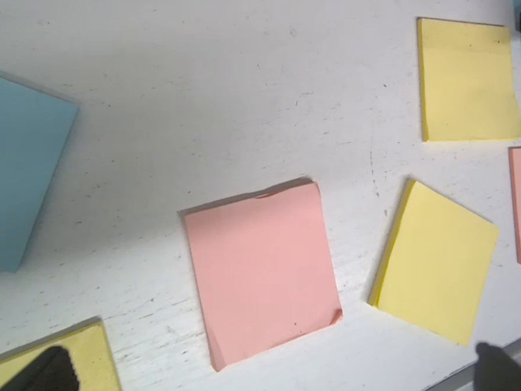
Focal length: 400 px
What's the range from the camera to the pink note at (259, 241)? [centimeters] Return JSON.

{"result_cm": 21.5}

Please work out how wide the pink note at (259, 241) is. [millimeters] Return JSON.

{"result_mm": 76}

